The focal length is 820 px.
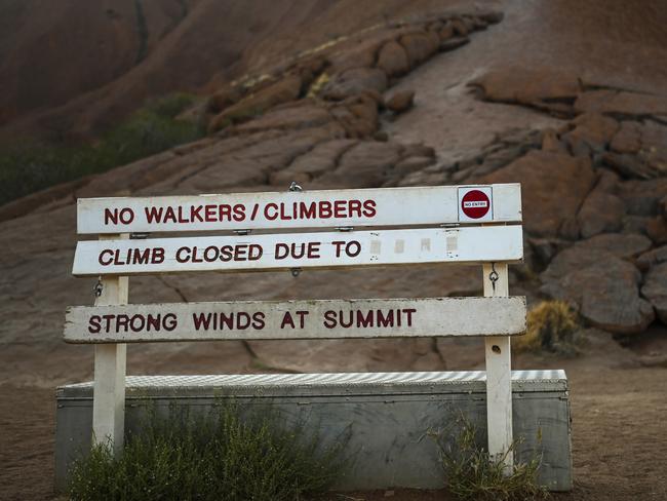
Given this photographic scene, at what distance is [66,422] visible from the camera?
658 centimetres

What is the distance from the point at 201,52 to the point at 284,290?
120 feet

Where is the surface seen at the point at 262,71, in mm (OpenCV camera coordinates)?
(-2825, -7092, 32562)

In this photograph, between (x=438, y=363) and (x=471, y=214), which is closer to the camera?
(x=471, y=214)

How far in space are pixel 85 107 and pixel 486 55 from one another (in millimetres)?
26341

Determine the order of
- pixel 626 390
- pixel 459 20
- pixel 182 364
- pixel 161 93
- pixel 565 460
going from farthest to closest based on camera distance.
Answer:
pixel 161 93
pixel 459 20
pixel 182 364
pixel 626 390
pixel 565 460

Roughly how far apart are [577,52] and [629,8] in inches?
221

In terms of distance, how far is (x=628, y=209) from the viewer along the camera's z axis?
1827 cm

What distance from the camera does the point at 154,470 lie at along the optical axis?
5730 millimetres

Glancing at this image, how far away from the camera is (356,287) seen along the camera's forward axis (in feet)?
52.5

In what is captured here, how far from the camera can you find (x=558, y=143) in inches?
798

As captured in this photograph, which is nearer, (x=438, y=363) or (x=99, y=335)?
(x=99, y=335)

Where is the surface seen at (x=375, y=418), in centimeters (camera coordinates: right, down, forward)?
(32, 127, 625)

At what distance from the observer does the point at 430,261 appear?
6.14m

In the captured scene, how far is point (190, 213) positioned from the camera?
6570mm

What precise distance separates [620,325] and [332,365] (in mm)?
5406

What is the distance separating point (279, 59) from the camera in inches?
1480

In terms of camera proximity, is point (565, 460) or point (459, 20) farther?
point (459, 20)

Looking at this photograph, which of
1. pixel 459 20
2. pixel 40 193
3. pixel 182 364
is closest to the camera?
pixel 182 364

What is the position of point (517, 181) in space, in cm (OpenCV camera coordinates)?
(413, -155, 1842)

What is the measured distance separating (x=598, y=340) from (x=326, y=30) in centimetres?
2592

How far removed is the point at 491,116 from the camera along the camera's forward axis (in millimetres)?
23750

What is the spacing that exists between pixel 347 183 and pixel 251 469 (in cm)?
1456
